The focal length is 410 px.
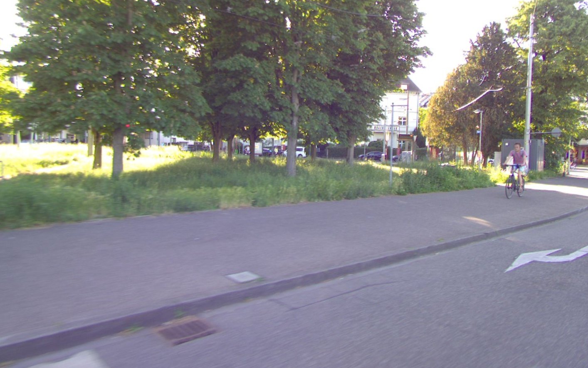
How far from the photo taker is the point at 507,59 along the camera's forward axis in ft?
107

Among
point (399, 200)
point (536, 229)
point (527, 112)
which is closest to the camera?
point (536, 229)

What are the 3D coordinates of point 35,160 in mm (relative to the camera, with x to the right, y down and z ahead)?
(-15690, -1409, 24532)

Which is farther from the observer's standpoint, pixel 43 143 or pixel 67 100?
pixel 43 143

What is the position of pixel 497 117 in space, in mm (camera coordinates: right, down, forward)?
(15810, -5024, 32338)

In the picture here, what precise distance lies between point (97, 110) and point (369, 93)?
16835mm

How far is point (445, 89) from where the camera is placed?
37.8 metres

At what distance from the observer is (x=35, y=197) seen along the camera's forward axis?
6.91 meters

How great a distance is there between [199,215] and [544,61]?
32.3 metres

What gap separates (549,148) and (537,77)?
5728mm

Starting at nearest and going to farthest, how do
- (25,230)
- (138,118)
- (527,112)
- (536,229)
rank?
(25,230), (536,229), (138,118), (527,112)

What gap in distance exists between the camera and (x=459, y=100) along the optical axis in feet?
121

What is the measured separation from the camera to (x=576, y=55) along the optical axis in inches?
1176

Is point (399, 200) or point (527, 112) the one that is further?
point (527, 112)

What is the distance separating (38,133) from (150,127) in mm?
3545

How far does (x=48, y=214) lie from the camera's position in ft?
23.1

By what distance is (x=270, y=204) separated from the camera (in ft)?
33.4

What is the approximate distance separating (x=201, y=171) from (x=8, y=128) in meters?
7.54

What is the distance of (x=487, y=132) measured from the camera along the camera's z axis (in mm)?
33247

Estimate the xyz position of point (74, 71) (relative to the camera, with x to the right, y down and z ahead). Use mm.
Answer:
(-6986, -3431, 12727)

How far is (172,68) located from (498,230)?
11302 millimetres

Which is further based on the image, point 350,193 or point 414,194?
point 414,194

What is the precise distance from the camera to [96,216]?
25.9 ft
